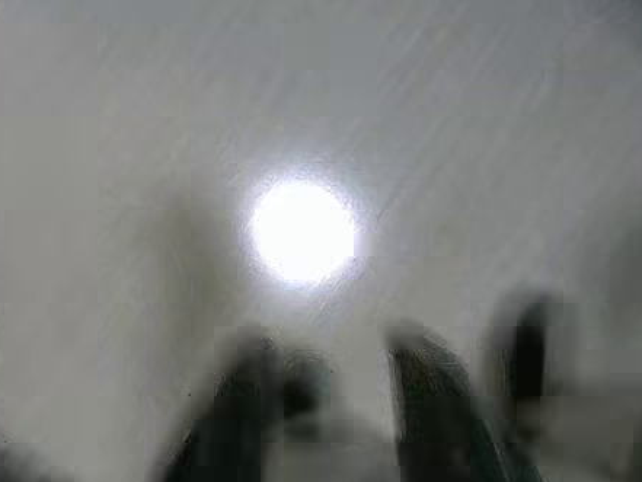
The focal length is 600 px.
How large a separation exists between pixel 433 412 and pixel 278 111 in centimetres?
53.1

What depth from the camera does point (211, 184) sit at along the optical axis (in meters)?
0.57

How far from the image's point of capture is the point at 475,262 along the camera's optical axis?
0.61 metres

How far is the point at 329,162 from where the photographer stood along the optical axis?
59.2cm

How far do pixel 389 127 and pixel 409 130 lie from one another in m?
0.02

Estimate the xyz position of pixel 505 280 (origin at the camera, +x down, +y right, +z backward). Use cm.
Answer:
(4.1, 18.9, -61.9)

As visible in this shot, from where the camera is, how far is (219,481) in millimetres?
69

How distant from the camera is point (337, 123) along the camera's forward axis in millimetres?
596

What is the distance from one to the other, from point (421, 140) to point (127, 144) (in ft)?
0.95

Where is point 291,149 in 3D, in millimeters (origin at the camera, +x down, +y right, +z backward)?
(-89, -29, -588)

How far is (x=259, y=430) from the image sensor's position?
0.08 m

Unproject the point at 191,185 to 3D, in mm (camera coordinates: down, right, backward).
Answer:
(-53, -125, -570)

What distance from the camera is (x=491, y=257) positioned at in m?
0.62

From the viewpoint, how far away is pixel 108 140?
565 millimetres

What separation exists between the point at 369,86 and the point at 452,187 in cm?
13.1

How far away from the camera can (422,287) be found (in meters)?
0.60

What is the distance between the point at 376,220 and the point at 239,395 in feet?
1.70

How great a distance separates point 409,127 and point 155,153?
0.25m
